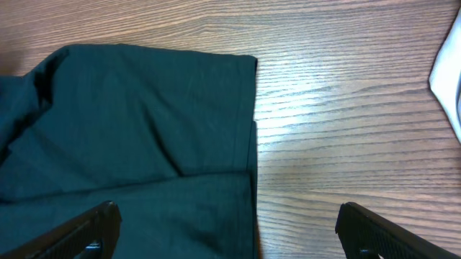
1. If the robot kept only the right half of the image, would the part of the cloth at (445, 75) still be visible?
yes
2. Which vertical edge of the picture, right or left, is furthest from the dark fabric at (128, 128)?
right
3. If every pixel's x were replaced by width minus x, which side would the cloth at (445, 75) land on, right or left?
left
